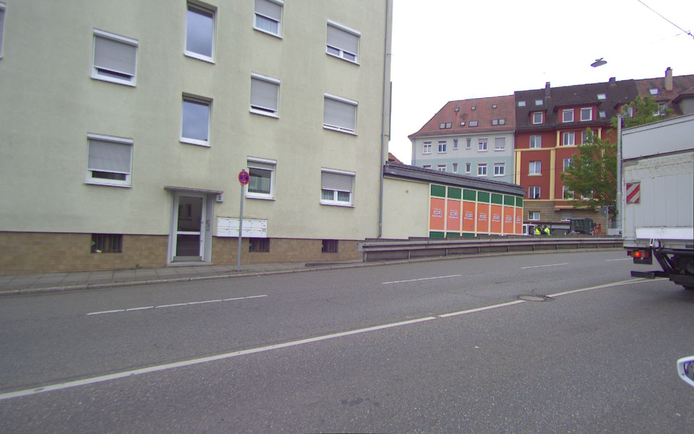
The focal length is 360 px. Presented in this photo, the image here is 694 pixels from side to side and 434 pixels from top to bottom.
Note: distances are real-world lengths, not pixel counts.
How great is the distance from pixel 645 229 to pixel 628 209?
51 cm

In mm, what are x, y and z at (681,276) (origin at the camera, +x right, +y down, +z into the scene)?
(6275, 1028, 6721)

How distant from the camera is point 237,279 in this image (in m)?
9.22

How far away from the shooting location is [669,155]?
6844 mm

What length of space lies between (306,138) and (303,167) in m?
1.11

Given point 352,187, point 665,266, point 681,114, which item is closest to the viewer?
point 681,114

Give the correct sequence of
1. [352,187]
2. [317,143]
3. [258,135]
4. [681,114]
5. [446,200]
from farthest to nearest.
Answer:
[446,200] → [352,187] → [317,143] → [258,135] → [681,114]

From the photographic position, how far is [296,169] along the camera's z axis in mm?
13558

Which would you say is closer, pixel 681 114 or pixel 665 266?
pixel 681 114

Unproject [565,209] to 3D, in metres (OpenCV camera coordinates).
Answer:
(27.97, -1.20, 46.12)

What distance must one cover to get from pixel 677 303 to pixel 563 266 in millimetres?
5362

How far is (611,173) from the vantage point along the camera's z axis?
7732mm

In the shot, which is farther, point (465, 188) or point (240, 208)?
point (465, 188)

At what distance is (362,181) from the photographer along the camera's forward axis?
49.8ft

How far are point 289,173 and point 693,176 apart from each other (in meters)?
11.0

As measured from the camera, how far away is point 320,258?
551 inches

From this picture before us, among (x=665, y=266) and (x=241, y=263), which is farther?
(x=241, y=263)

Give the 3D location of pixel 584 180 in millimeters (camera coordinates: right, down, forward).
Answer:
(17256, -2764, 26159)

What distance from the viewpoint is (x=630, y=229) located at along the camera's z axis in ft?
24.2

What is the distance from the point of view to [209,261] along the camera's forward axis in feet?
38.6

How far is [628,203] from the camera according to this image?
7463 mm

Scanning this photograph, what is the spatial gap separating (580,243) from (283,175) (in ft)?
60.0

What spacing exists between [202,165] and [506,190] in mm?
16753
